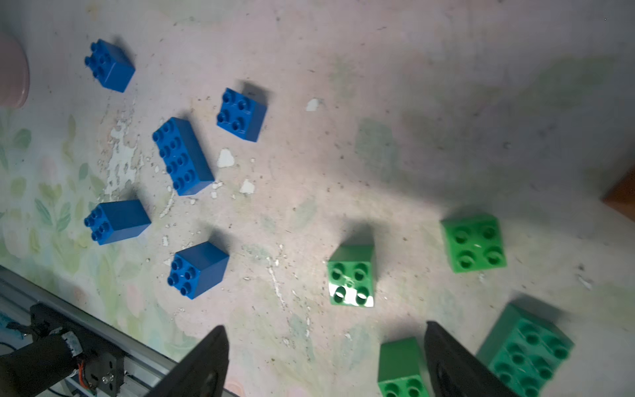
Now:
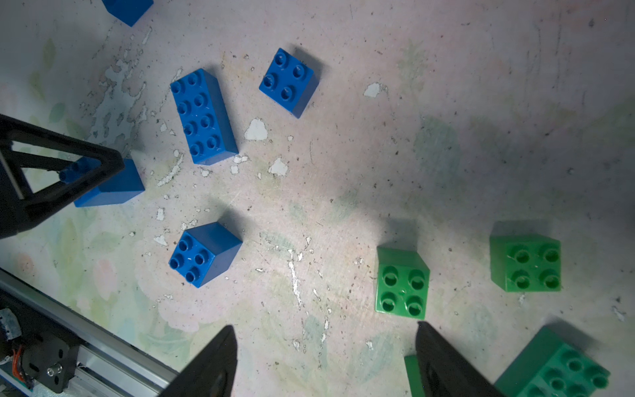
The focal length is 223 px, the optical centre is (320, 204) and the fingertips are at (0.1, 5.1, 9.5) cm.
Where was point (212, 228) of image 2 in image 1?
[203, 247]
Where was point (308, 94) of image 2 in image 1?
[258, 120]
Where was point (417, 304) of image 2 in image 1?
[361, 294]
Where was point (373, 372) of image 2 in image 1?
[355, 361]
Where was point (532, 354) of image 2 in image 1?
[499, 332]
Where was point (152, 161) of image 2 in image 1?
[153, 198]
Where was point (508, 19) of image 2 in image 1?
[418, 15]
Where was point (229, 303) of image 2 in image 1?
[227, 310]
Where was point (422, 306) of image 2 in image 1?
[368, 295]
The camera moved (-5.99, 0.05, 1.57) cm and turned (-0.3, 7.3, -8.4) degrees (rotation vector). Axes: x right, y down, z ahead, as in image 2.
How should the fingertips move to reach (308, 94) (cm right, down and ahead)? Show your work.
In image 1: (258, 120)
Lens distortion: small
With the camera's turn undone = (258, 120) rotated by (0.3, -7.3, 8.4) degrees = (240, 104)
Disparity in x = 240 - 308 = -68 px
Pixels from centre = 240 - 320 = -80 px
Depth = (focal length × move right - pixels from centre × move ahead) / disparity = (223 × (-5.99) - (-80) × 1.57) / (-68) = (-1335.77 - (-125.6)) / (-68) = -1210.17 / (-68) = 17.8 cm
Right of the camera ≈ -1.0 cm
Down from the camera ≈ -8.2 cm
Offset = (right, down, depth) - fingertips = (-1.0, -8.2, 17.8) - (0.1, 5.1, 9.5) = (-1.1, -13.3, 8.3) cm
Between the fingers? no
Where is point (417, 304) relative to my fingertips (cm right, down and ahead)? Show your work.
In image 1: (361, 294)
Lens distortion: small
With the camera's turn undone = (361, 294) rotated by (0.3, -7.3, 8.4) degrees = (319, 295)
Disparity in x = 319 - 417 = -98 px
Pixels from centre = 319 - 320 = -1 px
Depth = (focal length × move right - pixels from centre × move ahead) / disparity = (223 × (-5.99) - (-1) × 1.57) / (-98) = (-1335.77 - (-1.57)) / (-98) = -1334.2 / (-98) = 13.6 cm
Right of the camera ≈ 5.9 cm
Down from the camera ≈ 5.7 cm
Offset = (right, down, depth) - fingertips = (5.9, 5.7, 13.6) - (0.1, 5.1, 9.5) = (5.8, 0.6, 4.1) cm
Between the fingers? no
